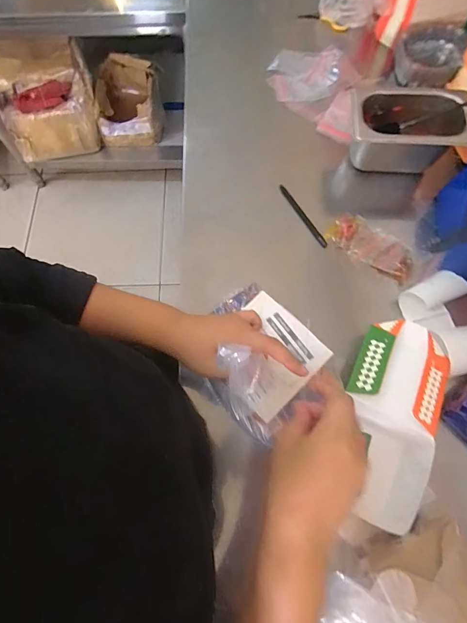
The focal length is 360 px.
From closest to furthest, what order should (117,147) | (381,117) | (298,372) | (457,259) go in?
(298,372) → (457,259) → (381,117) → (117,147)

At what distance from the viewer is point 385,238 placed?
57.5cm

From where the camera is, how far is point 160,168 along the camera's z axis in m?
1.60

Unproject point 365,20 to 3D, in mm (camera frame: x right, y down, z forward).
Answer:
(265, -599, 726)

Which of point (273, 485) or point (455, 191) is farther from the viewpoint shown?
point (455, 191)

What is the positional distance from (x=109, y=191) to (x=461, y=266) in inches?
63.92

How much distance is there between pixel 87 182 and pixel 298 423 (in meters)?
1.74

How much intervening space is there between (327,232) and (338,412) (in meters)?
0.36

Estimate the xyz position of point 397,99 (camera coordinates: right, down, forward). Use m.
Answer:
(0.254, -0.337, 0.570)

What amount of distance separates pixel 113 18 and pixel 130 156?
649 mm

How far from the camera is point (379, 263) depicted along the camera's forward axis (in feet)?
1.83

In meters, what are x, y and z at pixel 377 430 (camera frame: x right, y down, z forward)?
(0.178, 0.146, 0.478)

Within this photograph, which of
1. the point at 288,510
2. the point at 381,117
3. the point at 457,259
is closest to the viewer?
the point at 288,510

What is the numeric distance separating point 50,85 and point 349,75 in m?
1.15

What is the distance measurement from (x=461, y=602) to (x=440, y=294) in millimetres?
345

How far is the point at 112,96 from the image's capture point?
1.40 m

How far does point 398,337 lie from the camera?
19.40 inches

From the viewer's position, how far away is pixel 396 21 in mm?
688

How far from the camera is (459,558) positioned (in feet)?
1.24

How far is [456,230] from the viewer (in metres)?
0.55

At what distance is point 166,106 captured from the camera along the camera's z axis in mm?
1621

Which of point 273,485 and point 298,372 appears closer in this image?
point 273,485

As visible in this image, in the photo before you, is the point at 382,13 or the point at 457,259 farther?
the point at 382,13
